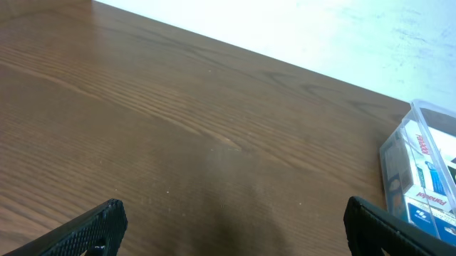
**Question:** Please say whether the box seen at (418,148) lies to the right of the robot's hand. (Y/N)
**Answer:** Y

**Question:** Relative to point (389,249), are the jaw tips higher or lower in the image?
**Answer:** higher

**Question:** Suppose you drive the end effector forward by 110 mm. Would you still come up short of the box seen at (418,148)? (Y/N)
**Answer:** Y

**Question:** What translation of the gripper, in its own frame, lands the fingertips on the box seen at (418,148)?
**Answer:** 262 mm right, then 93 mm down, then 202 mm forward

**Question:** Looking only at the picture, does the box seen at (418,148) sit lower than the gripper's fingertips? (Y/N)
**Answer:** N

